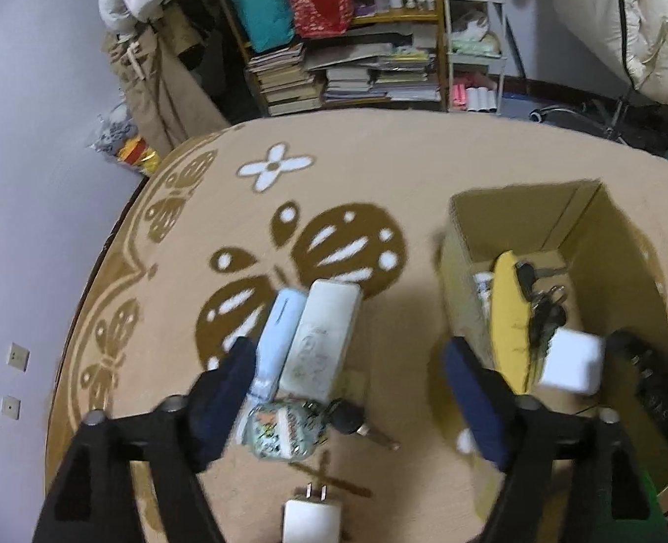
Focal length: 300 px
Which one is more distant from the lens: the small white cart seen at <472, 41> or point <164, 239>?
The small white cart seen at <472, 41> is deeper.
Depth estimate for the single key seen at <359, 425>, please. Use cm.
Looks like 23.3 cm.
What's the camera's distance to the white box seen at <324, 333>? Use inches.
10.5 in.
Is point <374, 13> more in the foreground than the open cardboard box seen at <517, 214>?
no
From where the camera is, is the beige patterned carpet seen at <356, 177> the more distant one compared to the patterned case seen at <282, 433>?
yes
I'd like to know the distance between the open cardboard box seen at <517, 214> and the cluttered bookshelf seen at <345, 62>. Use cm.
About 96.8 cm, straight-line.
